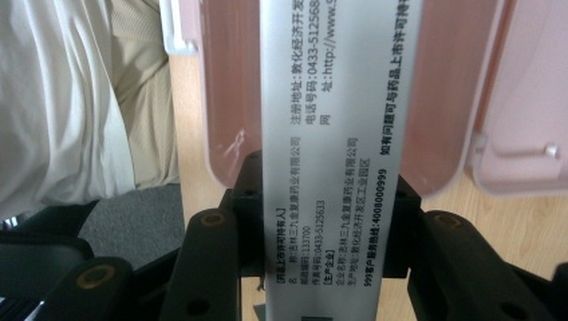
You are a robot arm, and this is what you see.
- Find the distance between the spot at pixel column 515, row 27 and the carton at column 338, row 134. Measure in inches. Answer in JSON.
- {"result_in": 12}
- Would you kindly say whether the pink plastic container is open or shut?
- Open
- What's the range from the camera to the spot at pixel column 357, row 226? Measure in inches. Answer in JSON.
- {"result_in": 3}
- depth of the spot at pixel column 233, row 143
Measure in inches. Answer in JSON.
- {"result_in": 8}
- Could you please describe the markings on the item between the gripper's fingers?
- Printed black Chinese text and numbers
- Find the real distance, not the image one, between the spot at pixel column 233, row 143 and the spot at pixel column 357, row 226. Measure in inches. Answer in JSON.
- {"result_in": 6}
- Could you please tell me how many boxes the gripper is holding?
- The gripper is holding one box.
